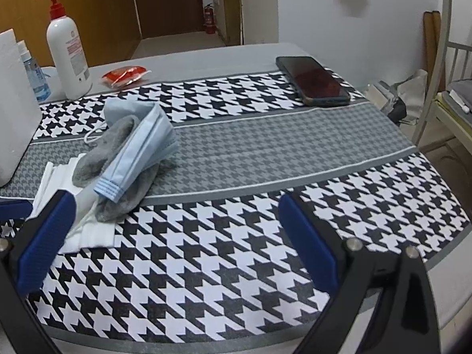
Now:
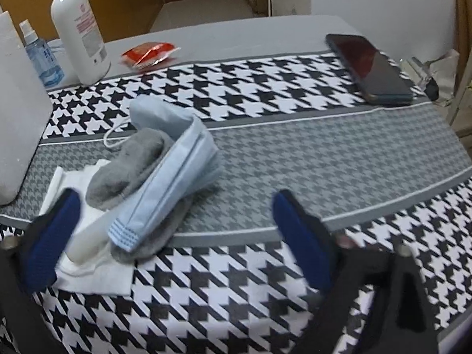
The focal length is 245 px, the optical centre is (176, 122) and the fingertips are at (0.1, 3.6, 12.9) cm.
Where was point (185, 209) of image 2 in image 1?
[151, 179]
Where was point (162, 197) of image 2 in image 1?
[136, 156]
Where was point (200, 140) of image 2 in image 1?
[160, 118]
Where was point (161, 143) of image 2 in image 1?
[131, 122]
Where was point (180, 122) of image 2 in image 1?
[145, 109]
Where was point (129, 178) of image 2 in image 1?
[107, 155]
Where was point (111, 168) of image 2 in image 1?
[93, 152]
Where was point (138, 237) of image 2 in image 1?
[119, 188]
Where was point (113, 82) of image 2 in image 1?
[94, 97]
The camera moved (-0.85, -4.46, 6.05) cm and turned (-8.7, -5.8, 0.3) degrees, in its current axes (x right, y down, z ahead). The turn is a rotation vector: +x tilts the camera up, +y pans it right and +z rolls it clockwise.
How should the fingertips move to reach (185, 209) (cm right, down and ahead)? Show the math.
In image 1: (151, 179)
Lens distortion: small
Corrected for the turn = (151, 179) rotated by (8.7, 5.8, -0.3) degrees = (176, 141)
Disparity in y = 141 − 209 = -68 px
Pixels from centre = 141 − 122 = 19 px
Depth = (focal length × move down − pixels from centre × move ahead) ÷ disparity = (245 × (-4.46) − 19 × 6.05) ÷ (-68) = (-1092.7 − 114.95) ÷ (-68) = -1207.65 ÷ (-68) = 17.8 cm
Right of the camera ≈ 0.7 cm
Down from the camera ≈ 6.7 cm
From the fingertips = (right, down, depth) − fingertips = (0.7, 6.7, 17.8) − (0.1, 3.6, 12.9) = (0.6, 3.1, 4.9) cm
Between the fingers? no
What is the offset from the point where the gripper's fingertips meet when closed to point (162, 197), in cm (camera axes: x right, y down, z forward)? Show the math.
In image 1: (136, 156)
Lens distortion: small
Corrected for the turn = (136, 156) rotated by (8.7, 5.8, -0.3) degrees = (162, 119)
Disparity in y = 119 − 197 = -78 px
Pixels from centre = 119 − 122 = -3 px
Depth = (focal length × move down − pixels from centre × move ahead) ÷ disparity = (245 × (-4.46) − (-3) × 6.05) ÷ (-78) = (-1092.7 − (-18.15)) ÷ (-78) = -1074.55 ÷ (-78) = 13.8 cm
Right of the camera ≈ -0.8 cm
Down from the camera ≈ 4.4 cm
From the fingertips = (right, down, depth) − fingertips = (-0.8, 4.4, 13.8) − (0.1, 3.6, 12.9) = (-0.9, 0.8, 0.9) cm
Between the fingers? maybe
